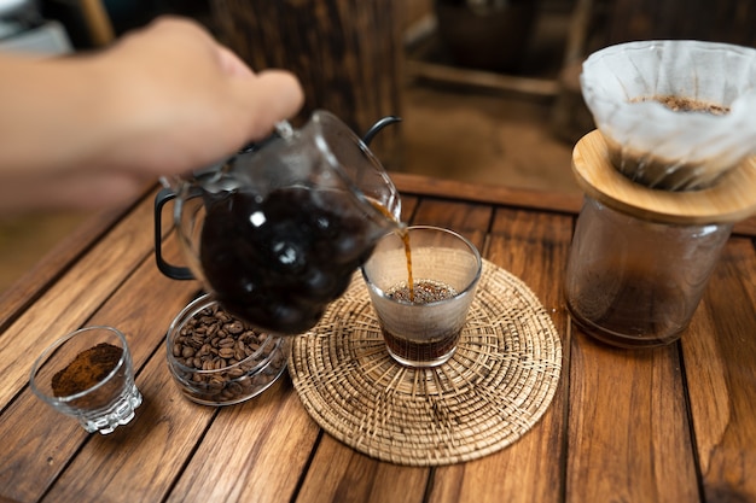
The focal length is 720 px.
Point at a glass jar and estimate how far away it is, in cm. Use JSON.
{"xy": [638, 274], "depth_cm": 51.1}
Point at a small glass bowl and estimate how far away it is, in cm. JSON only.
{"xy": [221, 355], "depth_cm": 50.3}
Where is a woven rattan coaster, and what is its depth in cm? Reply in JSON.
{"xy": [438, 395], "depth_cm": 49.6}
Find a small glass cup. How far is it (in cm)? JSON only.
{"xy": [431, 292], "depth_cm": 53.2}
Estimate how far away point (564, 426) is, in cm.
47.8
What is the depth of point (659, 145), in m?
0.44
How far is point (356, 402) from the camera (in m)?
0.49
